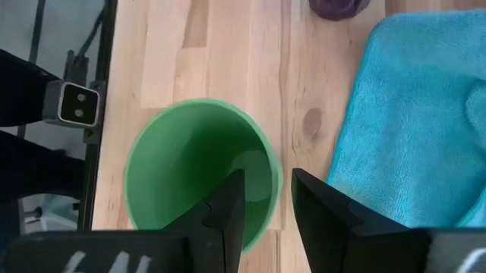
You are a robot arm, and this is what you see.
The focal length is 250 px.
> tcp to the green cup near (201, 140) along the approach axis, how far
7.3 cm
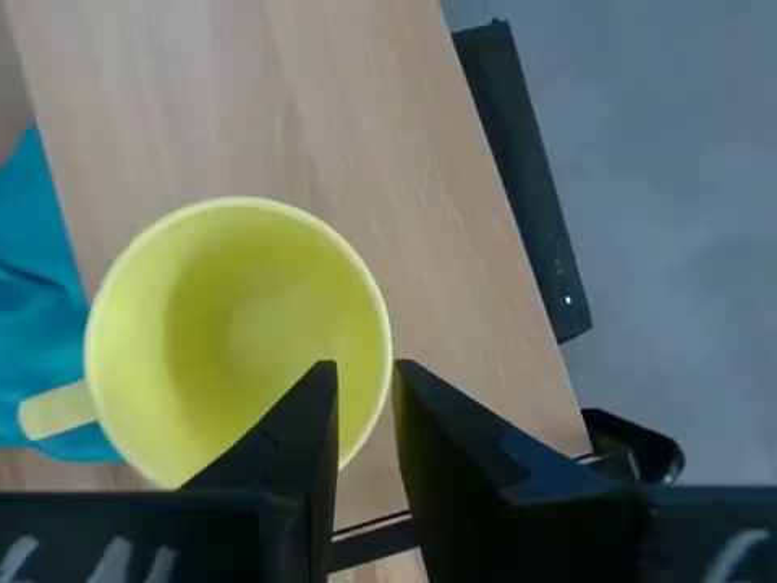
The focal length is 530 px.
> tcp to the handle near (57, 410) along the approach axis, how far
4.1 cm
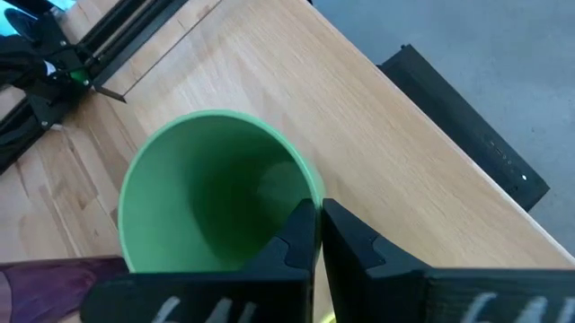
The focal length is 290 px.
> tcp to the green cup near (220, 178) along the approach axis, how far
4.4 cm
